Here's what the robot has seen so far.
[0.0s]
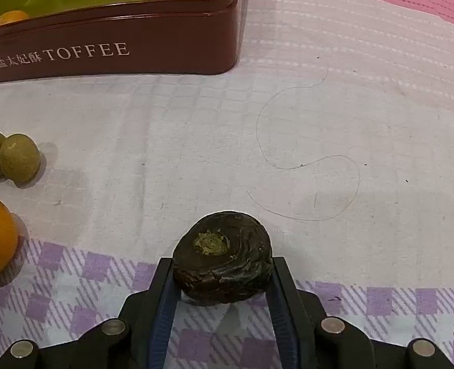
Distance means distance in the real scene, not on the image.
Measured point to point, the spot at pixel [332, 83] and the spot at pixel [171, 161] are 10.4 centimeters apart.
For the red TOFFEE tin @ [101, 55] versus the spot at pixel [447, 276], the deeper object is the red TOFFEE tin @ [101, 55].
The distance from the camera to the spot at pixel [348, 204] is 13.9 centimeters.
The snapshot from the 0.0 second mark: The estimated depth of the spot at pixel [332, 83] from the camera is 17.2 centimeters.
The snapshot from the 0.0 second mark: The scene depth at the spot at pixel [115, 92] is 17.1 centimeters.
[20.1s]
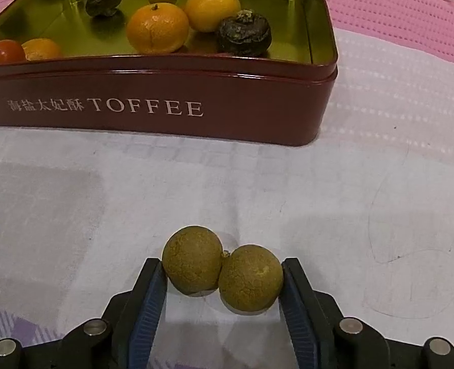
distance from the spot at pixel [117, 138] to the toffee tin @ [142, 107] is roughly 2.7 centimeters
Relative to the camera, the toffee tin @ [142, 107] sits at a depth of 14.6 centimeters.
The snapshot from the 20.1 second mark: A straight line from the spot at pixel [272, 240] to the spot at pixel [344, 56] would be 15.1 centimeters long.
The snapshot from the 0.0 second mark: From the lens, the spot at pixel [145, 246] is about 13.2 centimeters away.
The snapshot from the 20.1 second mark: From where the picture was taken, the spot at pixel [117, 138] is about 16.1 centimeters away.
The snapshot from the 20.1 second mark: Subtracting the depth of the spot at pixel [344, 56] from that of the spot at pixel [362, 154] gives -4.5 centimeters.
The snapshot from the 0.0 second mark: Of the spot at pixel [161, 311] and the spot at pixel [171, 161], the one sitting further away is the spot at pixel [171, 161].
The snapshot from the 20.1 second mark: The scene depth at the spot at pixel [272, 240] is 13.3 centimeters.
